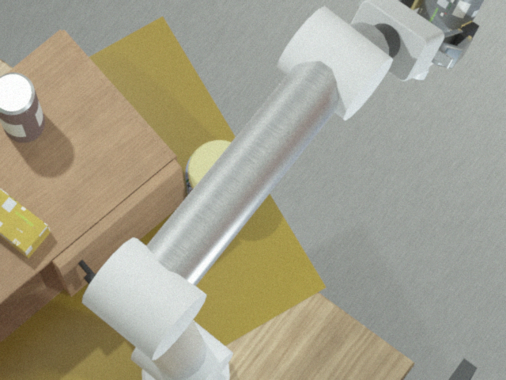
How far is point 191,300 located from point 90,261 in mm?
619

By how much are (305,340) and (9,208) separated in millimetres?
441

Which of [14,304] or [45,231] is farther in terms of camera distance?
[14,304]

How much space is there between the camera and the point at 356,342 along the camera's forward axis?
2.846 m

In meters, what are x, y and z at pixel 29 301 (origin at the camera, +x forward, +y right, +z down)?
(2.853, -0.292, 0.145)

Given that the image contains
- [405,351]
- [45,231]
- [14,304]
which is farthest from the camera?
[405,351]

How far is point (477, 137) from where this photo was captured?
389.6 cm

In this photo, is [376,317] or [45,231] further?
[376,317]

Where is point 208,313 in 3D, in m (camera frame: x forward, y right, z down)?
(2.855, -0.058, 0.161)

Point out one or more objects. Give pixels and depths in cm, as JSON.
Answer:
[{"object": "can", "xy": [20, 108], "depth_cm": 260.0}]

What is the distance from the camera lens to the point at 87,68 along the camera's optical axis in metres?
2.752

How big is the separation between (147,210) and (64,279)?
13.7cm

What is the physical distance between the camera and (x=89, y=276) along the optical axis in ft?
8.961

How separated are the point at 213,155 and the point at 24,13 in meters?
1.237

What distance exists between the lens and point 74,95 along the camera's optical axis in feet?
9.002

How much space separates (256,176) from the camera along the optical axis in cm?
226.1

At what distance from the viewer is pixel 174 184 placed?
277.0cm

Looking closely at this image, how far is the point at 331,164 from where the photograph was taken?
12.746ft
